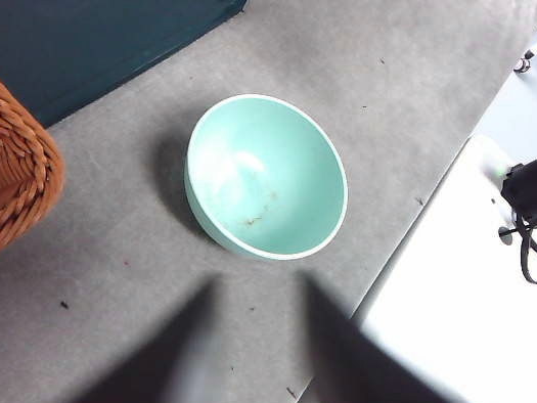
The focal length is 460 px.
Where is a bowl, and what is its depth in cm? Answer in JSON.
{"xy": [266, 178], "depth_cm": 37.3}
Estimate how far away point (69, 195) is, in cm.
30.4
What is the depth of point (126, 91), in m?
0.35
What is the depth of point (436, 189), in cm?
46.8
